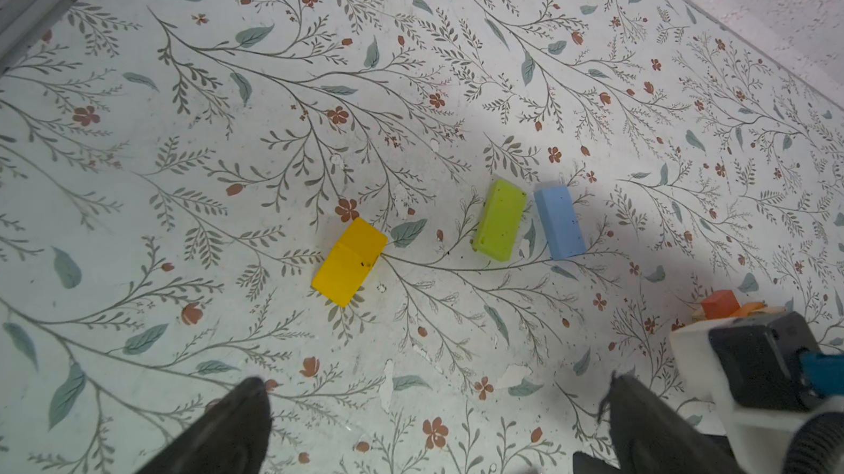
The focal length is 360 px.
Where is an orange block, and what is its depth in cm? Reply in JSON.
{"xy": [721, 305], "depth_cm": 33.9}
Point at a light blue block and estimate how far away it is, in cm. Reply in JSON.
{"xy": [553, 199], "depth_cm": 33.1}
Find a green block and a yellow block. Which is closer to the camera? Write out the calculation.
Green block: at (507, 199), depth: about 31.3 cm
Yellow block: at (350, 261), depth: about 24.7 cm
Compare the depths: 24.7 < 31.3
Answer: yellow block
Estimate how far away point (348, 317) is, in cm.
26.1
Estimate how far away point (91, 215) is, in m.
0.229
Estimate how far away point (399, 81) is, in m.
0.329
